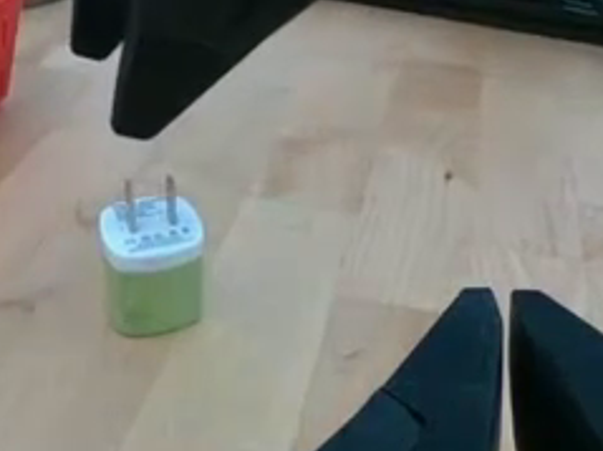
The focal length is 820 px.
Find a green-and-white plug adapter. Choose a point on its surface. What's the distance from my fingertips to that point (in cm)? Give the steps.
Where the fingertips would meet: pixel (501, 318), depth ≈ 11.0 cm
Green-and-white plug adapter: pixel (155, 265), depth ≈ 24.8 cm
Ahead = object depth − fingertip depth = 24.8 − 11.0 = 13.8 cm
Right of the fingertips ≈ -9.2 cm
Down from the fingertips ≈ 0.8 cm
Distance = √(ahead² + right² + down²) = √(13.8² + (-9.2)² + 0.8²) = 16.6 cm
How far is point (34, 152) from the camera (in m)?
0.339
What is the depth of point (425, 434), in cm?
6.7
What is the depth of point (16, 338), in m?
0.254
